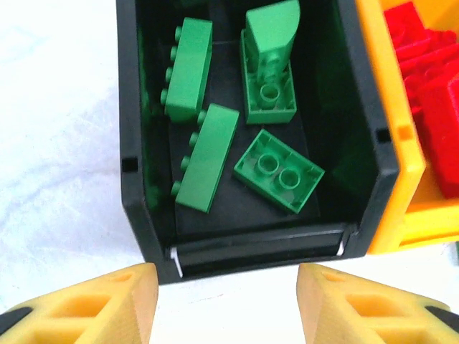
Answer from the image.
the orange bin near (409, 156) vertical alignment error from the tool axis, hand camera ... up by 0.025 m
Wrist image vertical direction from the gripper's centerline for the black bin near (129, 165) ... up
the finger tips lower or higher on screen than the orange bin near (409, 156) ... lower
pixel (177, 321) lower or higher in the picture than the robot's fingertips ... lower
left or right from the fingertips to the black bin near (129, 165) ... left
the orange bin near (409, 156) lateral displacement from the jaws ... right by 0.080 m
